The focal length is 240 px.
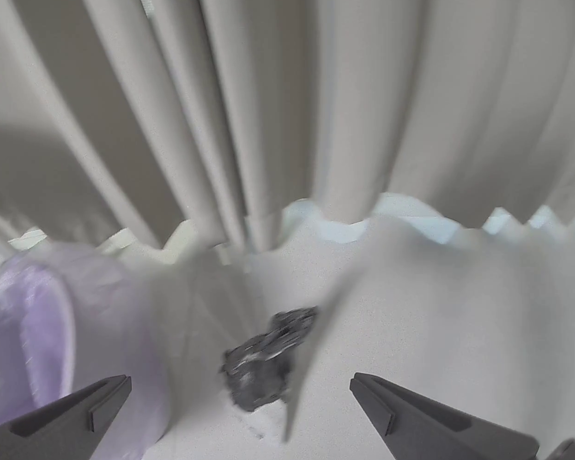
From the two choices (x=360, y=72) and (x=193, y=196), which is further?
(x=193, y=196)

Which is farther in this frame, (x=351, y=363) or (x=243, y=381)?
(x=351, y=363)

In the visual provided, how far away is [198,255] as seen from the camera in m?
0.45

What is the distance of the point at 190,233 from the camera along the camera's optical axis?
484 millimetres

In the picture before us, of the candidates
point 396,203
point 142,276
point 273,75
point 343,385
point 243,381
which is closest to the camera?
point 243,381

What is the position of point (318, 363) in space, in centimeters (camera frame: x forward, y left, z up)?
(32.5, -5.2, -19.4)

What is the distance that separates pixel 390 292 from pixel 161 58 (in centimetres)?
45.4

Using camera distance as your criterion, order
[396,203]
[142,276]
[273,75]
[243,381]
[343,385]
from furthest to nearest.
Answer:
[396,203], [142,276], [343,385], [273,75], [243,381]

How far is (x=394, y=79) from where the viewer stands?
27.0 cm

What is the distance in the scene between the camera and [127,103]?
275 millimetres

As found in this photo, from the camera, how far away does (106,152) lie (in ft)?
0.89

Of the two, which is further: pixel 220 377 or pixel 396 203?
pixel 396 203

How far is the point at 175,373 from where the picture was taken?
30.5 centimetres

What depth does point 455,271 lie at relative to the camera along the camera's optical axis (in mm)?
418

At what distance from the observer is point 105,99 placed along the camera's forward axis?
244 millimetres

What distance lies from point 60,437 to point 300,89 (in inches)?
14.74

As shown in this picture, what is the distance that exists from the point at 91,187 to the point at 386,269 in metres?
0.59

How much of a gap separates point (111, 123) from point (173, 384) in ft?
1.33

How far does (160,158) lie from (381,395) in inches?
13.23

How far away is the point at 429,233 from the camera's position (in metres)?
0.47

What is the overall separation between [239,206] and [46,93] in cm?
30.5

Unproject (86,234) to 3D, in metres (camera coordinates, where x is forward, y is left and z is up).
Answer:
(0.408, 0.436, 0.003)

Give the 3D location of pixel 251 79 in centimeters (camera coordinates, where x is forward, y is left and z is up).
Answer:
(21.7, 2.9, 14.9)
